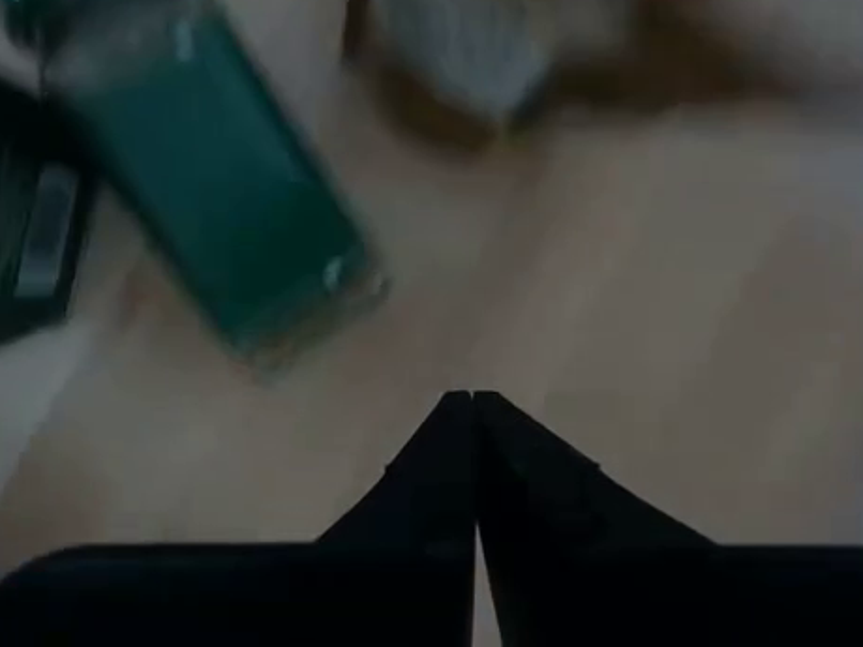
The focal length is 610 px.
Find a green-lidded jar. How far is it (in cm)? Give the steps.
Location: (211, 165)
Endpoints: (135, 211), (283, 114)
Size in pixels = √((283 − 135)² + (211 − 114)²) = 177 px
Real size ≈ 3.8 cm
Depth = focal length × real size / size in pixels = 610 × 3.8 / 177 = 13.1 cm
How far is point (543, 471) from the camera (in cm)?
7.2
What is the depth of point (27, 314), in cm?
14.2
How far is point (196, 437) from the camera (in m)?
0.18
